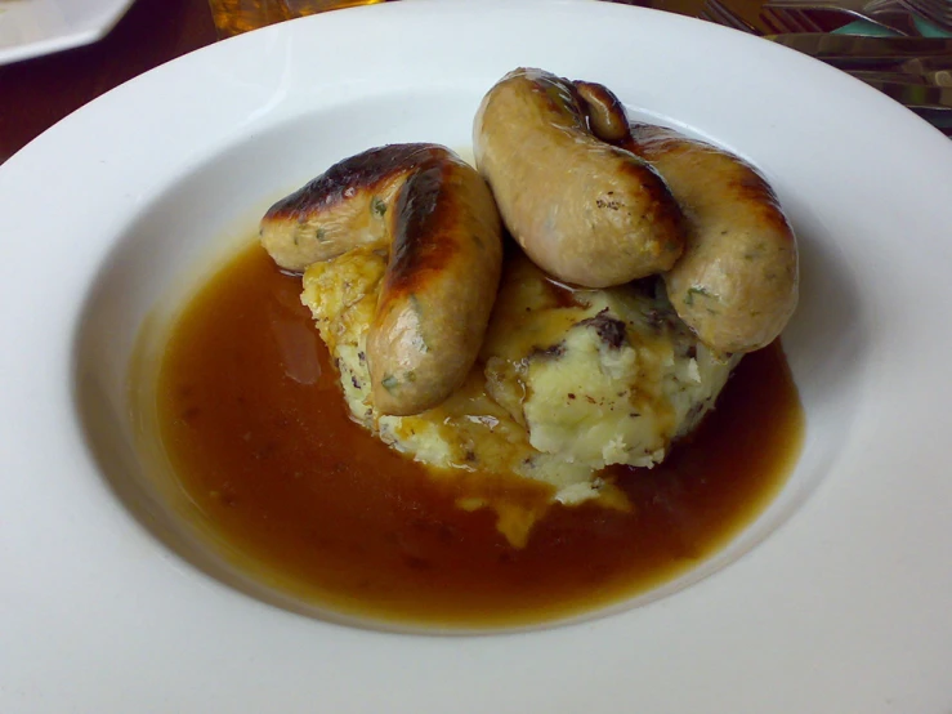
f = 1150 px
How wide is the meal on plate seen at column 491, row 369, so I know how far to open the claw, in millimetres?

The meal on plate seen at column 491, row 369: about 156 mm.

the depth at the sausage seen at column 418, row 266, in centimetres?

The sausage seen at column 418, row 266 sits about 25.0 cm away.

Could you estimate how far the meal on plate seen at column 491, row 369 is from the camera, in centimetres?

Looks like 27.2 cm.

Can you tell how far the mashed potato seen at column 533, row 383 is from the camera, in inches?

Maybe 10.5 in.

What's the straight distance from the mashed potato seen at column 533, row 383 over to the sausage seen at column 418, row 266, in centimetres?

Roughly 4.0 cm in a straight line.

